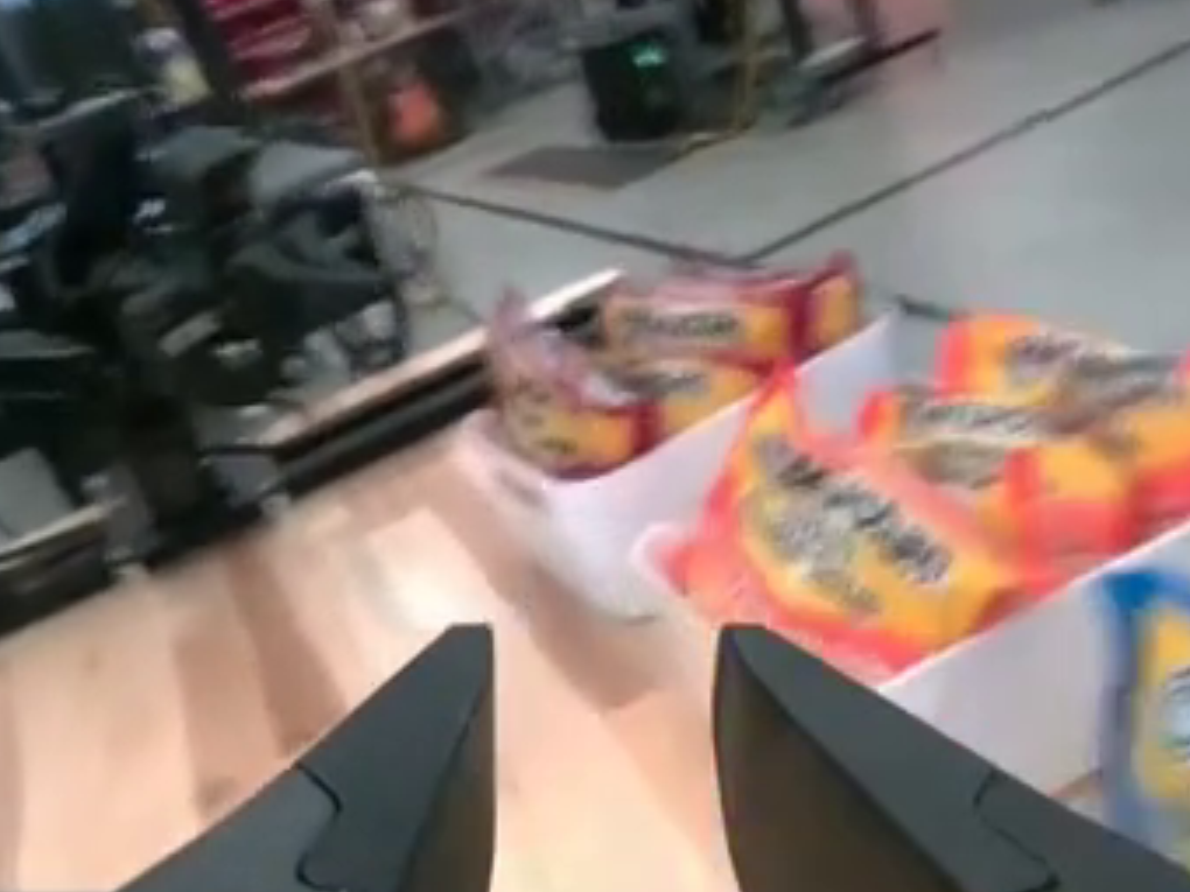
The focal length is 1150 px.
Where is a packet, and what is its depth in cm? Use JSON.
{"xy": [575, 421], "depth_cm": 51.9}
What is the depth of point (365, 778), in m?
0.07
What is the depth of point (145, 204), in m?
0.66
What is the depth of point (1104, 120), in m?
3.44
